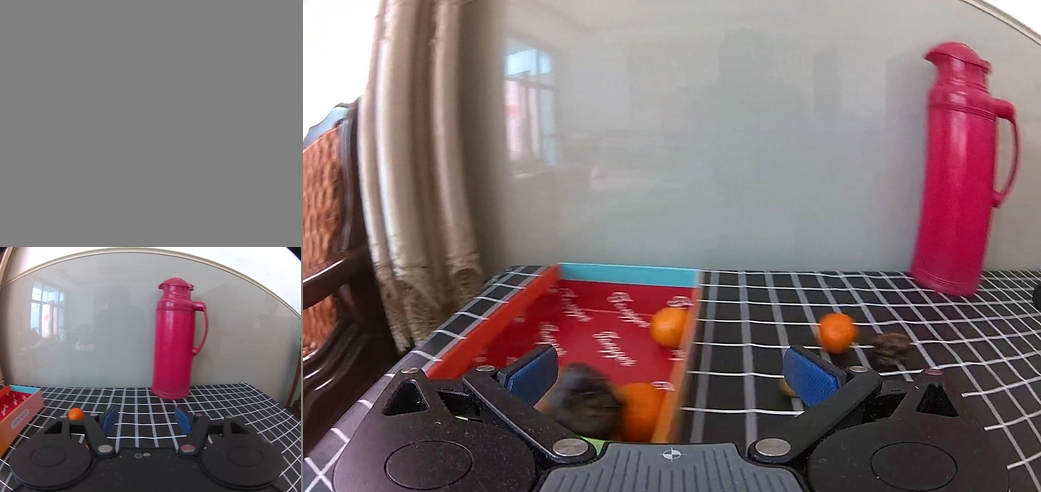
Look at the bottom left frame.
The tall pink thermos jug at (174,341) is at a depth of 398 millimeters.
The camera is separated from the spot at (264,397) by 423 millimeters.
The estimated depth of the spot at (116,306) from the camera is 453 millimeters.
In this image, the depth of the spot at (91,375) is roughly 519 millimeters.
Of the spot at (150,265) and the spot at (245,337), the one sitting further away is the spot at (245,337).
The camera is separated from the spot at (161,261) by 408 millimeters.
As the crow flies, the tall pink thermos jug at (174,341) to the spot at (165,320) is 69 millimeters.
